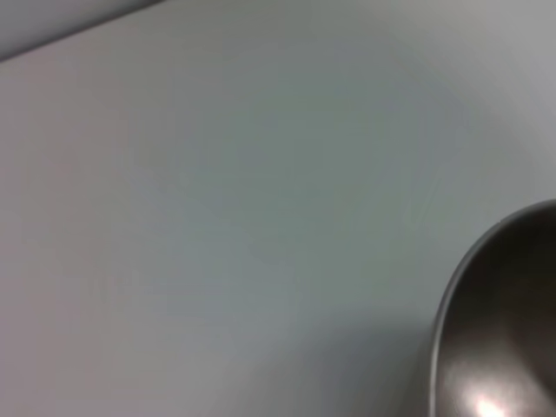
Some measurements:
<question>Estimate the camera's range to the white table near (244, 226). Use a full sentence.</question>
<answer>The depth of the white table near (244, 226) is 28.5 cm.</answer>
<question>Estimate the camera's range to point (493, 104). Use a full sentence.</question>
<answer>The depth of point (493, 104) is 39.1 cm.</answer>
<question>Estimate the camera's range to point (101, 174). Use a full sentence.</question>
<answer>The depth of point (101, 174) is 28.1 cm.</answer>
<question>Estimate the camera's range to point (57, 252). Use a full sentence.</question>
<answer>The depth of point (57, 252) is 25.3 cm.</answer>
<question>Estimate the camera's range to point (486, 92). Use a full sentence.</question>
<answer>The depth of point (486, 92) is 39.7 cm.</answer>
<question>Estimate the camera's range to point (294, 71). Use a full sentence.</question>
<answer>The depth of point (294, 71) is 35.9 cm.</answer>
